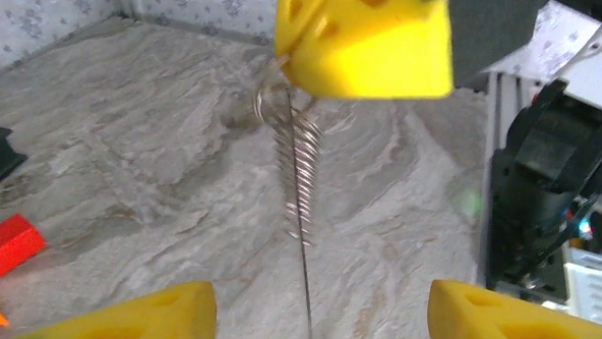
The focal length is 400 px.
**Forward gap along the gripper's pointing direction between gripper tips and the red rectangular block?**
0.211 meters

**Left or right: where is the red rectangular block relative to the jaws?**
Left

